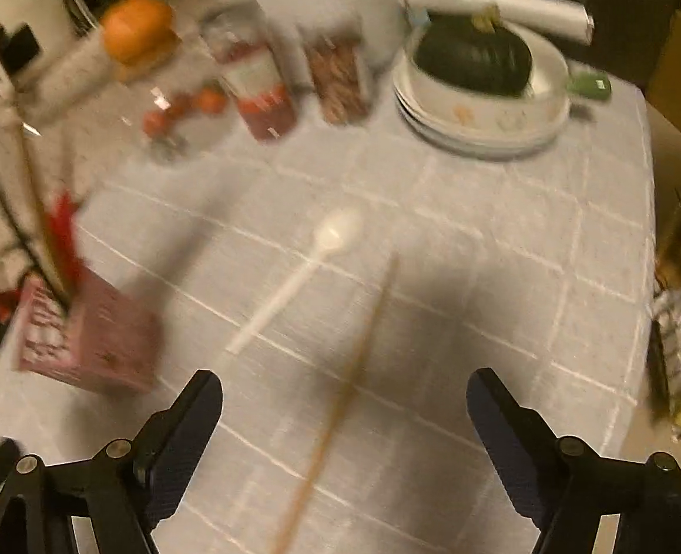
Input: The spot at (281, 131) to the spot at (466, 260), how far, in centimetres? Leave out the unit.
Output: 22.6
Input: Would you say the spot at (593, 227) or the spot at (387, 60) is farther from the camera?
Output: spot at (387, 60)
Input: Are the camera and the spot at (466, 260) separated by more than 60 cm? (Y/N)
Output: N
